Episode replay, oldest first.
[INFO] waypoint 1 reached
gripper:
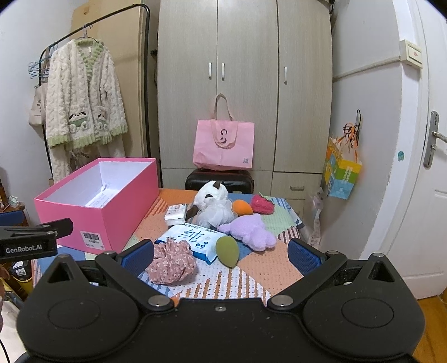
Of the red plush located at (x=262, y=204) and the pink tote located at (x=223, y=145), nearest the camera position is the red plush.
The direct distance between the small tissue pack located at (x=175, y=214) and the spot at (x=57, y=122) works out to 0.856m.
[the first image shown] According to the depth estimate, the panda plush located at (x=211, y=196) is 0.469m from the camera.
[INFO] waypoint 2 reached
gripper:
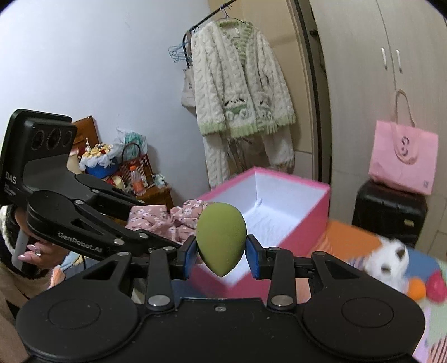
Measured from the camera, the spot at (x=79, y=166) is 1.034m away.
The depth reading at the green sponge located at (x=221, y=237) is 0.134m.
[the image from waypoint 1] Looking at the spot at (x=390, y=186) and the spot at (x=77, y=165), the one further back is the spot at (x=77, y=165).
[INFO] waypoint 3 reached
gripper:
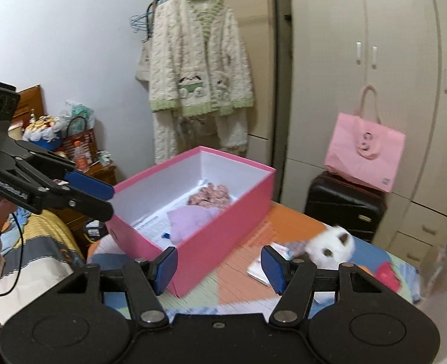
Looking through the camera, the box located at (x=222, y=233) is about 0.339m away.
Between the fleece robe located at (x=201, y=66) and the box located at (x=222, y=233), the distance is 0.871m.
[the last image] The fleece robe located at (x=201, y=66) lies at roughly 0.949m from the camera.
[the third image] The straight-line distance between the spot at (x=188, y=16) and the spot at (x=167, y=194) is 0.854m.
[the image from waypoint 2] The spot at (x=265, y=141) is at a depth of 1.237m.
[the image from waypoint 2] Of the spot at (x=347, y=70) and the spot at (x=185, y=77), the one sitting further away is the spot at (x=185, y=77).
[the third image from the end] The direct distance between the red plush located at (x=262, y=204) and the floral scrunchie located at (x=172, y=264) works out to 0.276m.
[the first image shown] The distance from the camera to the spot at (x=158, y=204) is 0.537m.
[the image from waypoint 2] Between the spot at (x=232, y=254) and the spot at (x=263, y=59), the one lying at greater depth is the spot at (x=263, y=59).
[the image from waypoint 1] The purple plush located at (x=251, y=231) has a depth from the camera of 0.390m.
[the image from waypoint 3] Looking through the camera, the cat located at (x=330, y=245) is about 0.322m away.
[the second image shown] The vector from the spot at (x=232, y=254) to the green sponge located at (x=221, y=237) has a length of 0.013m.
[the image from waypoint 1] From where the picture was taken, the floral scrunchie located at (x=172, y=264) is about 0.295m away.
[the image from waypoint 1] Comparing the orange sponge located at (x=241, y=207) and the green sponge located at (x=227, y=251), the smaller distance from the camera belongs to the green sponge.
